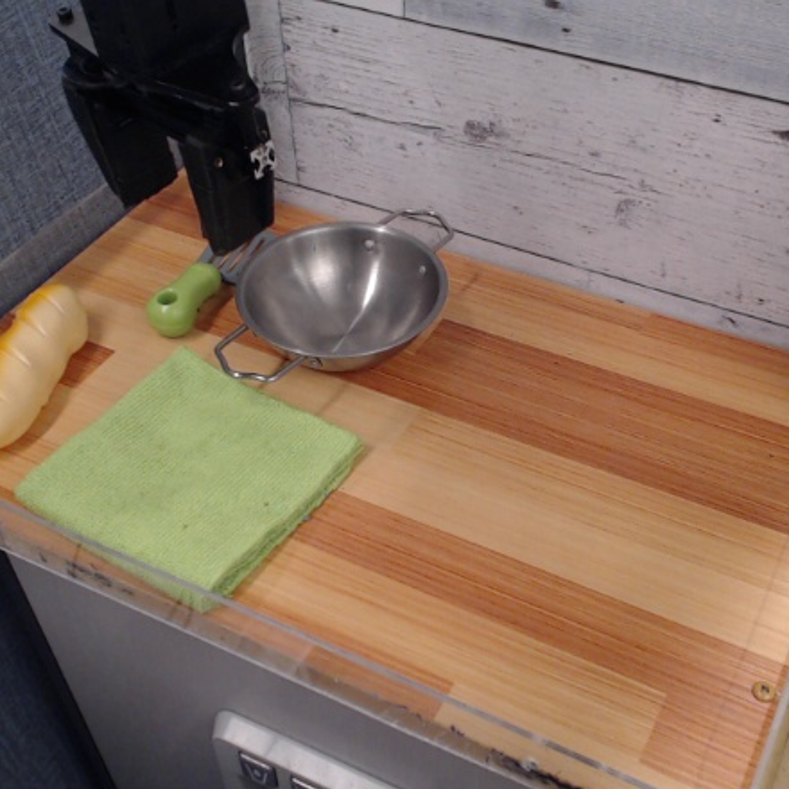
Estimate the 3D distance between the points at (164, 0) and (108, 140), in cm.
7.2
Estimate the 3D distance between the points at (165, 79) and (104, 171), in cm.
7.2
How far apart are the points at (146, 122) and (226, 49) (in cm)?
4.4
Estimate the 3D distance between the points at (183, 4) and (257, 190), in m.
0.07
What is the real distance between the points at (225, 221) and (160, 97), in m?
0.05
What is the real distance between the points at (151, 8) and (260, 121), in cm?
4.8
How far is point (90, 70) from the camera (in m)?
0.39
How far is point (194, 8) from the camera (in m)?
0.36
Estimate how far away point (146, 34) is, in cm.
35.0
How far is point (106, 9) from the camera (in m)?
0.35
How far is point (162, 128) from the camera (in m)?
0.38
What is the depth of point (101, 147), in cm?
40.4
